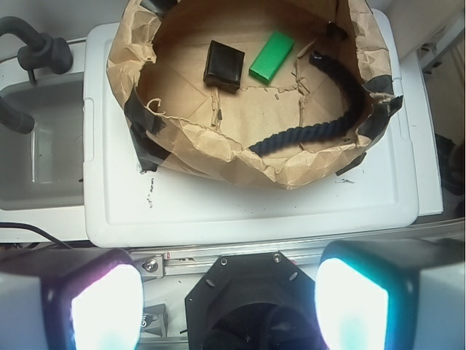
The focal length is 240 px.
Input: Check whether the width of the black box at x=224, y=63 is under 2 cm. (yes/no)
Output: No.
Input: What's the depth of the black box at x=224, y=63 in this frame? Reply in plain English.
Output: The distance from the camera to the black box at x=224, y=63 is 27.6 cm.
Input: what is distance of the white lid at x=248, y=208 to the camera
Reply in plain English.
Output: The white lid at x=248, y=208 is at a depth of 28.9 cm.
